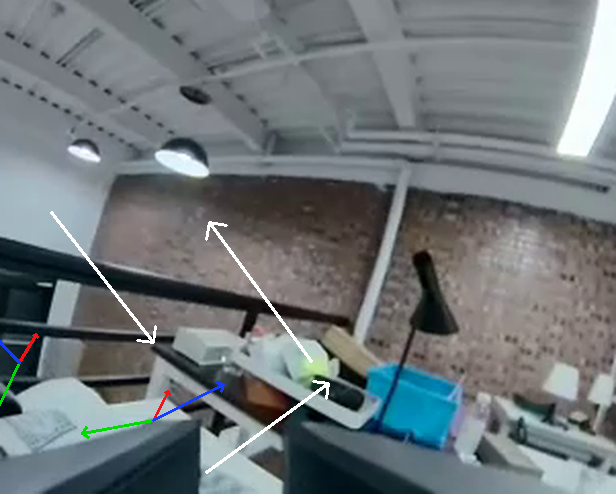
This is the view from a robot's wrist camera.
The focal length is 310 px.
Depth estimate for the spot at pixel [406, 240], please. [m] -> 2.94 m, roughly.
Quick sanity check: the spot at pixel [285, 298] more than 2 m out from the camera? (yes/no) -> yes
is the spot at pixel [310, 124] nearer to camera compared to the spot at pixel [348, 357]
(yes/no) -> no
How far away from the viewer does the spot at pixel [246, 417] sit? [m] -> 0.72 m, roughly.
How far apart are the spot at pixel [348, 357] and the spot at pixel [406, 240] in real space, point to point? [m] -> Approximately 2.04 m.
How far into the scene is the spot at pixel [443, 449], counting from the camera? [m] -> 0.81 m, roughly.
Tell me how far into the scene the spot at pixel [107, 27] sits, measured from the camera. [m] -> Looks like 1.95 m.
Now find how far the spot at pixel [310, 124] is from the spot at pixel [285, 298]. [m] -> Roughly 2.03 m.
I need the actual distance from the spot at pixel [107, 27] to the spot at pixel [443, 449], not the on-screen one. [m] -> Estimated: 3.36 m.
